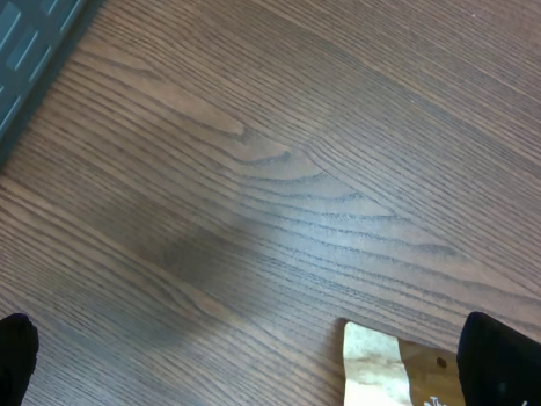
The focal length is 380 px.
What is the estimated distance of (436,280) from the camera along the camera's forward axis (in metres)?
0.301

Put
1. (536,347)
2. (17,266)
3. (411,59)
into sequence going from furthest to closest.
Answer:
(411,59)
(17,266)
(536,347)

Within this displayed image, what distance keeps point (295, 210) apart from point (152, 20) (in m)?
0.183

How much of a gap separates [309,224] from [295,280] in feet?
0.142

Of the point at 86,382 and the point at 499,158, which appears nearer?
the point at 86,382

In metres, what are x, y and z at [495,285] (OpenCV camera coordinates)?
(0.175, 0.065, 0.307)

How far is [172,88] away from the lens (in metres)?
0.281

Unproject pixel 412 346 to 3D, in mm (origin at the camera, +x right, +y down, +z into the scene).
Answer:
(107, 108, 292)

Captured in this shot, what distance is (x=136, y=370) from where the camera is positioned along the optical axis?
0.268 meters

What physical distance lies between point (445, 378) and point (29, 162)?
34.0 centimetres

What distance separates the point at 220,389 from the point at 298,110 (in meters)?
0.217

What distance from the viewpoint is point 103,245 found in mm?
269

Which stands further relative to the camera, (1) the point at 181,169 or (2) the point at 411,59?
(2) the point at 411,59

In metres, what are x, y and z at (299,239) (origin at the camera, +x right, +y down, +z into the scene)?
(0.021, 0.028, 0.288)

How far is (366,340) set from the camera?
277 millimetres

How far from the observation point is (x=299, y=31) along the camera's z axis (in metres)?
0.296

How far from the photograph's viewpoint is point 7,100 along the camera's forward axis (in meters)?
0.219

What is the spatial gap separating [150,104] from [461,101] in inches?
9.63

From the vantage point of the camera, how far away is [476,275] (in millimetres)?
305

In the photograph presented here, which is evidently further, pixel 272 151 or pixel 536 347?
pixel 272 151

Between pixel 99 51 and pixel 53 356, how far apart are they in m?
0.230

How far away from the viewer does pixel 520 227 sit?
312mm

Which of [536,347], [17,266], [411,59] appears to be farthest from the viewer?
[411,59]
